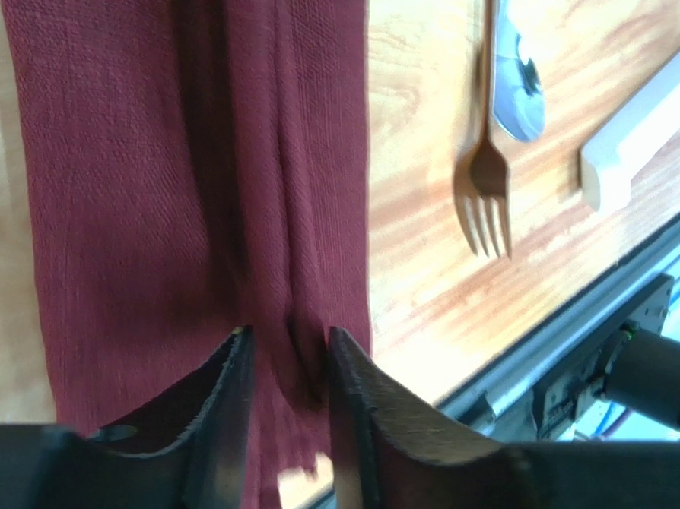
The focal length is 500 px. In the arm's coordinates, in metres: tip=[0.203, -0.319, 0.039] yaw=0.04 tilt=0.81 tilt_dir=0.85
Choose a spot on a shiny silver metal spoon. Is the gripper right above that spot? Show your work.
Shiny silver metal spoon: at (517, 85)
Spot straight below the gripper: (290, 340)
Error right in the image: about 0.123 m
Error up in the image: about 0.078 m
Image right, in the arm's axes = (cos(yaw), sin(yaw)) = (cos(0.04), sin(0.04)) = (0.999, 0.040)
Image up, in the arm's axes = (-sin(yaw), cos(yaw)) = (-0.040, 0.999)
Move = error right * image right + error up * image up = 0.123 * (0.999, 0.040) + 0.078 * (-0.040, 0.999) = (0.120, 0.083) m
Target = tip + move = (0.203, -0.319) + (0.120, 0.083) = (0.323, -0.236) m
Length of the move = sqrt(0.120^2 + 0.083^2) = 0.146 m
Lined up (within 0.02 m)? 0.146 >= 0.02, so no
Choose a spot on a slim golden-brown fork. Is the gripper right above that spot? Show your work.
Slim golden-brown fork: at (483, 188)
Spot straight below the gripper: (290, 340)
Error right in the image: about 0.114 m
Error up in the image: about 0.035 m
Image right, in the arm's axes = (cos(yaw), sin(yaw)) = (cos(0.04), sin(0.04)) = (0.999, 0.040)
Image up, in the arm's axes = (-sin(yaw), cos(yaw)) = (-0.040, 0.999)
Move = error right * image right + error up * image up = 0.114 * (0.999, 0.040) + 0.035 * (-0.040, 0.999) = (0.112, 0.040) m
Target = tip + move = (0.203, -0.319) + (0.112, 0.040) = (0.315, -0.279) m
Length of the move = sqrt(0.112^2 + 0.040^2) = 0.119 m
Lined up (within 0.02 m)? 0.119 >= 0.02, so no
